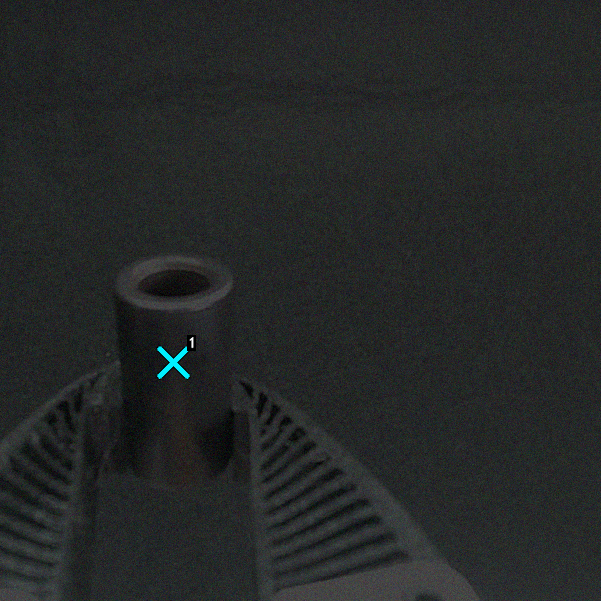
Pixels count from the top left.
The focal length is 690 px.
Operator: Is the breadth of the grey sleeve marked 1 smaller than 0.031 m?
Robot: yep
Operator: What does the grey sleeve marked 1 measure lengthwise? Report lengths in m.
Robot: I'd guess 0.042 m.
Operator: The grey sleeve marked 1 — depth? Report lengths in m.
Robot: About 0.112 m.
